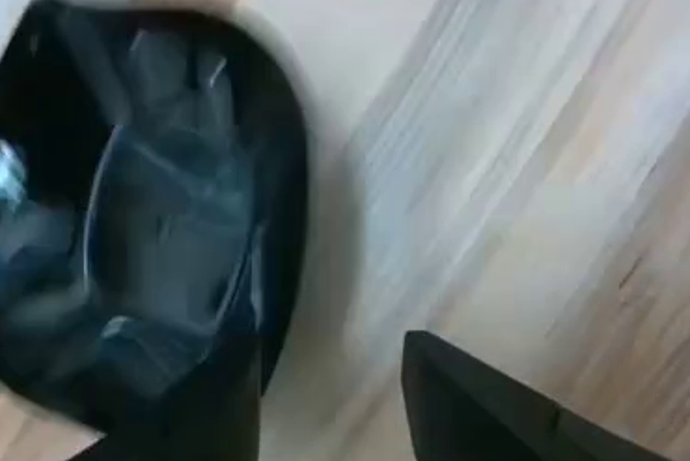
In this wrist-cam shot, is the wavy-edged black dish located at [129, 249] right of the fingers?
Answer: No
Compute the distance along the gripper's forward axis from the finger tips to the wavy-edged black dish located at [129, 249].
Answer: 3.0 cm
